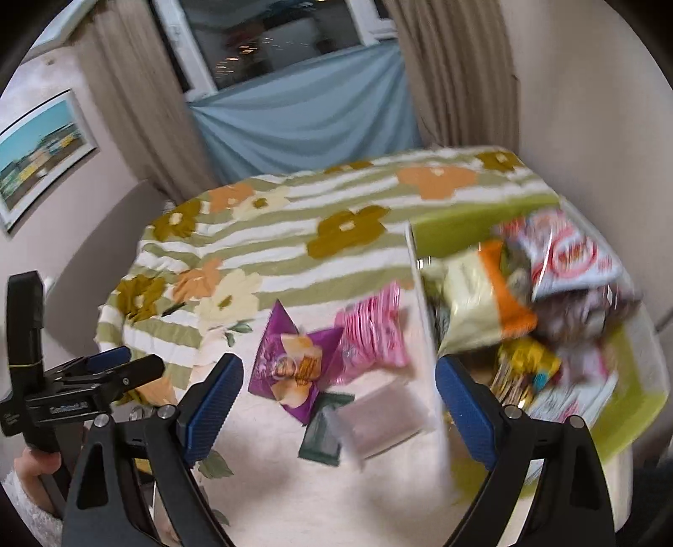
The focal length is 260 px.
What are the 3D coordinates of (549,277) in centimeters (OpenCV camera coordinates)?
(18.5, -0.8, 17.2)

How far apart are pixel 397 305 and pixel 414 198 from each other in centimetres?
63.4

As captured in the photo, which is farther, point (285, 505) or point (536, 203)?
point (536, 203)

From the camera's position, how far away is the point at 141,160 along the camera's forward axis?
3.630 feet

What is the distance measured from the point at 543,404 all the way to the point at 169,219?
1.463m

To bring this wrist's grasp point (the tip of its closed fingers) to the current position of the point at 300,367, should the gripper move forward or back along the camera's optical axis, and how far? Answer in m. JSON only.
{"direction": "forward", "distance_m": 0.158}

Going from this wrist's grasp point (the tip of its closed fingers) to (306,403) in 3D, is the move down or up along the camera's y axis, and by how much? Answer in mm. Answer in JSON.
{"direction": "down", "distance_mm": 104}

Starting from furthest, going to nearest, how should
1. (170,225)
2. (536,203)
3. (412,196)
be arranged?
(170,225) → (412,196) → (536,203)

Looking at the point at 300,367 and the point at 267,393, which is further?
the point at 267,393

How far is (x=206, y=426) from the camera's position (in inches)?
2.87

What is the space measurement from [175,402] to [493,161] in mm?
1533

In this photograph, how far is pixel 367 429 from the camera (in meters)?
0.248

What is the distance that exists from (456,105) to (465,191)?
66.7 centimetres

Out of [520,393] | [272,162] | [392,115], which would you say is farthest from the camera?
[272,162]

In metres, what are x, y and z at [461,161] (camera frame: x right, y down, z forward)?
(0.538, -0.551, 0.946)

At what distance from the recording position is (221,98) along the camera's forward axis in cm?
107.5

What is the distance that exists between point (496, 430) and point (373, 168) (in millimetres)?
1099

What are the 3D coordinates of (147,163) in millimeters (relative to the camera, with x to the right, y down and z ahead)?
(-1173, -757, 1130)

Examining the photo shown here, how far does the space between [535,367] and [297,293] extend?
0.608m

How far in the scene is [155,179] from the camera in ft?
4.019

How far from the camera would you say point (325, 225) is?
861 millimetres

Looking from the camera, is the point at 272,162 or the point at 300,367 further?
the point at 272,162

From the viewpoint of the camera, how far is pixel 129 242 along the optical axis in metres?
1.034

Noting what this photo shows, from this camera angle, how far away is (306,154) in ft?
4.561

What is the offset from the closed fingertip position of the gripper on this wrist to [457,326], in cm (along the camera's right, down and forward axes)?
(10.8, -0.1, 8.8)

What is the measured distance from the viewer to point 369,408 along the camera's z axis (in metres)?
0.264

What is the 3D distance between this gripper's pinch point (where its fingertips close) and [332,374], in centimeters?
20.3
